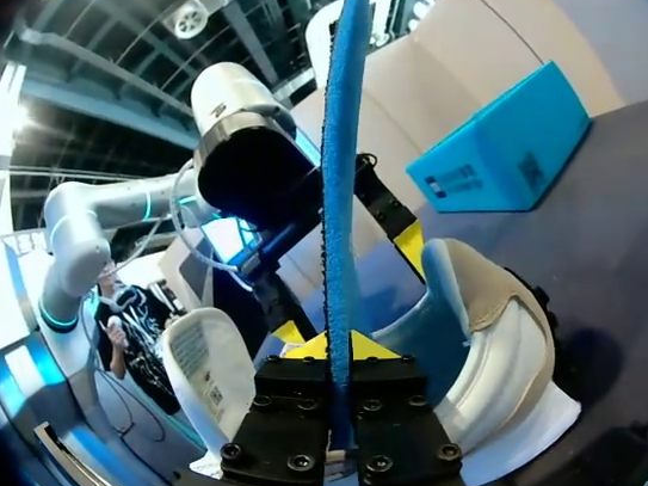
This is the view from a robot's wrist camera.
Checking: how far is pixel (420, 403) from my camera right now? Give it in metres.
0.064 m
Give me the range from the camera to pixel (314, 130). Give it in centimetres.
190.0 cm
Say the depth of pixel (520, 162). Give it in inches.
9.6 in
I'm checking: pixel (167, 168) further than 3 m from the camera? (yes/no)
yes
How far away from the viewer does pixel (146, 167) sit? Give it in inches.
184.0 in
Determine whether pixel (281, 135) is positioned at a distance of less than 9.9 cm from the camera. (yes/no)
no
